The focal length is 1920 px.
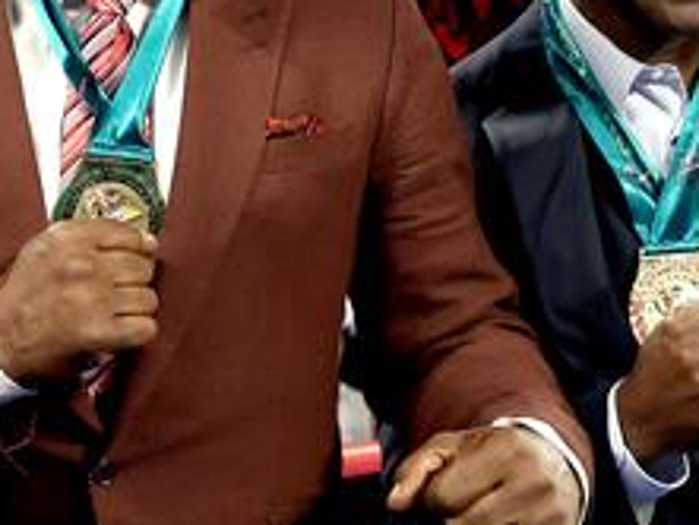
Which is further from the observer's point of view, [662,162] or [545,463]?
[662,162]

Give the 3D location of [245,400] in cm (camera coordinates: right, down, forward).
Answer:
(-8, 10, 142)

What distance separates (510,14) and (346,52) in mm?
8521

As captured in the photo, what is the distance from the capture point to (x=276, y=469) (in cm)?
144

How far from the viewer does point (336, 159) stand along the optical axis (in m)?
1.44

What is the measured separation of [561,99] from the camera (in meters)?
1.64

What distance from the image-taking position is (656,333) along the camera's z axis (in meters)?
1.46

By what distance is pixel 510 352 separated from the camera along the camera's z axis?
146 cm

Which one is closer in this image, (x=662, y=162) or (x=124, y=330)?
(x=124, y=330)

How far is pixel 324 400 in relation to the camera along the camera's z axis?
147 centimetres

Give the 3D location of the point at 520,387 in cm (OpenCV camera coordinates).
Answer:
(12, 9, 143)

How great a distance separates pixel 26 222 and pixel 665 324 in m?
0.48

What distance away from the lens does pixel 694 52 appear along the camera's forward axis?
171cm

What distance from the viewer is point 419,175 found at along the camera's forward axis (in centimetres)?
148

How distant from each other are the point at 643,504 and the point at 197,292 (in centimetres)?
41

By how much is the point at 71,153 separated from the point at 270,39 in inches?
6.9

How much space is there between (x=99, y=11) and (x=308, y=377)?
12.6 inches

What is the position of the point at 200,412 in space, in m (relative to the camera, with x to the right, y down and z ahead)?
(-0.11, 0.11, 1.41)

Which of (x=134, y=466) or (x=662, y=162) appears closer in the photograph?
(x=134, y=466)

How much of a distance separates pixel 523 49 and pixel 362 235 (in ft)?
0.91

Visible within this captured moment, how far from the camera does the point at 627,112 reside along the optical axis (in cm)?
168
